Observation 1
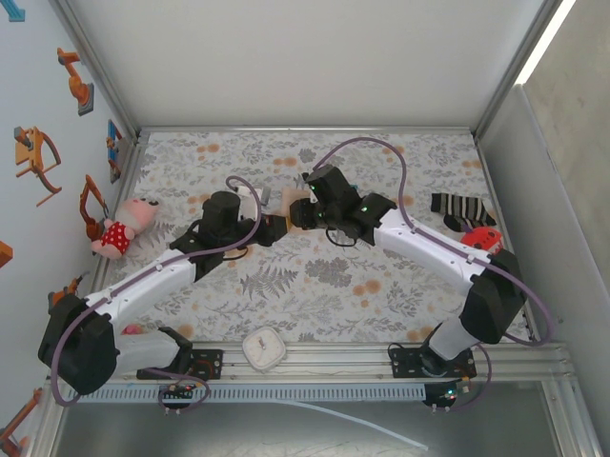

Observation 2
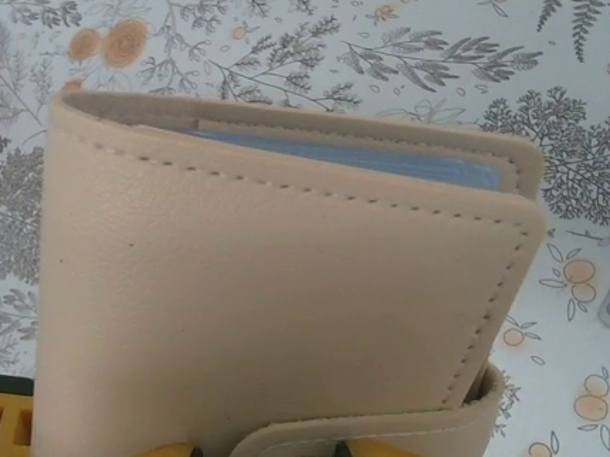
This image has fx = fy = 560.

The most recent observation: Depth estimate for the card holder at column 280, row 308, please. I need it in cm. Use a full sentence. Relative to the camera, the card holder at column 280, row 308 sits at a depth of 7.9 cm.
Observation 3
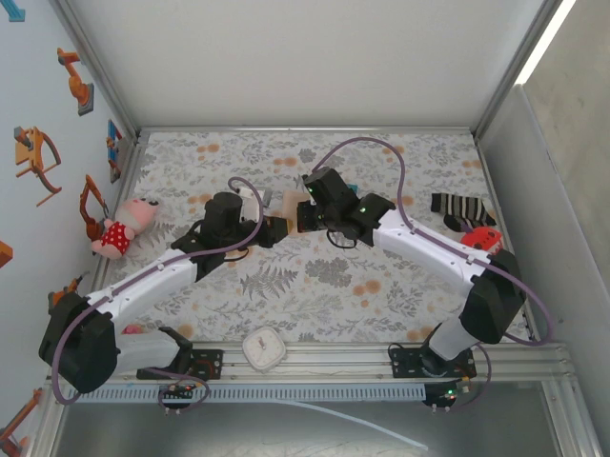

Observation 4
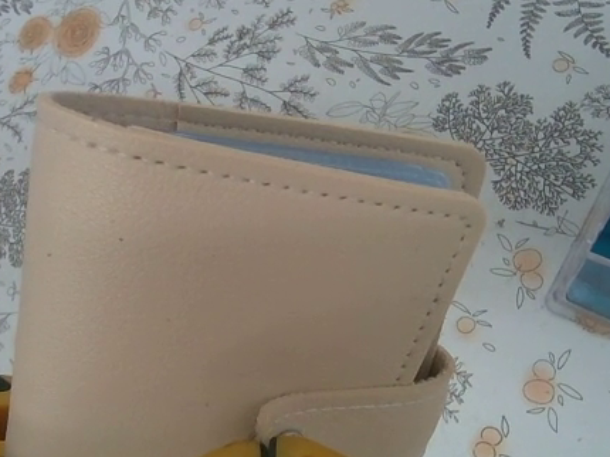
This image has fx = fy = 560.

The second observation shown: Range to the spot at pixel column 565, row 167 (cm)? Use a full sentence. The spot at pixel column 565, row 167 sits 28.2 cm from the camera.
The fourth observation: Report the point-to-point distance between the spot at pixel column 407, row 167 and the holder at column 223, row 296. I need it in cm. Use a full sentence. The holder at column 223, row 296 lies at a distance from the spot at pixel column 407, row 167 of about 3.8 cm.
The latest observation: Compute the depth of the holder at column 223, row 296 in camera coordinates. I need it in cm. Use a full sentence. The holder at column 223, row 296 is at a depth of 8.2 cm.
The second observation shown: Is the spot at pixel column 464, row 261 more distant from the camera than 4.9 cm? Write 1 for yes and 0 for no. 1
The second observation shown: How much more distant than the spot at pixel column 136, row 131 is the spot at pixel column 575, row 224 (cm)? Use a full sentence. Depth-wise, the spot at pixel column 575, row 224 exceeds the spot at pixel column 136, row 131 by 20.3 cm.
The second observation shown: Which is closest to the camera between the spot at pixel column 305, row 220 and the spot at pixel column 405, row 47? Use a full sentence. Of the spot at pixel column 305, row 220 and the spot at pixel column 405, row 47, the one in front from the camera's view is the spot at pixel column 305, row 220.
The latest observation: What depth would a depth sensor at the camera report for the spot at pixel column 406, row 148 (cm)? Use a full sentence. The distance from the camera to the spot at pixel column 406, row 148 is 10.0 cm.
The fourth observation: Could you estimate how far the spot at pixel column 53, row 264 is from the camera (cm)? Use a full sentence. The depth at the spot at pixel column 53, row 264 is 7.9 cm.
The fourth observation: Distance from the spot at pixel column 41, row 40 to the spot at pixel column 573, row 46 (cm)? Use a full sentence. distance from the spot at pixel column 573, row 46 to the spot at pixel column 41, row 40 is roughly 35.4 cm
